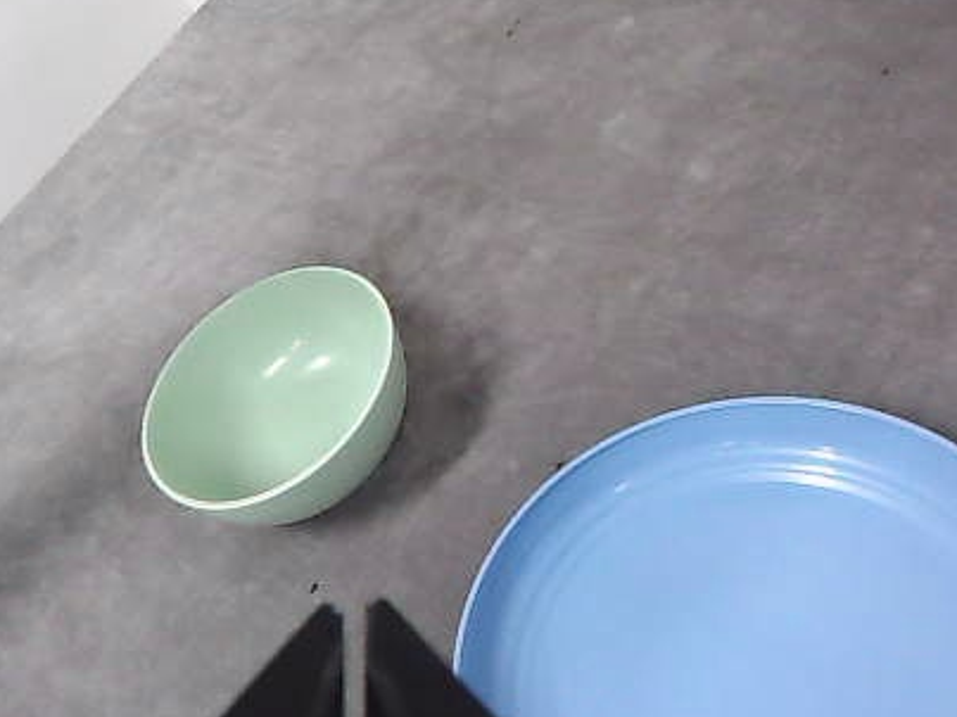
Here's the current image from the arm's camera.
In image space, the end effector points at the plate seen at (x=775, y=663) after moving down.
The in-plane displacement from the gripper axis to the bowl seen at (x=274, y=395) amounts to 4 cm to the left and 14 cm down.
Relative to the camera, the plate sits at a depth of 36 cm.
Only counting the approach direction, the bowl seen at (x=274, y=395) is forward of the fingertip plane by 41 cm.
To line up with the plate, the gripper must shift right.
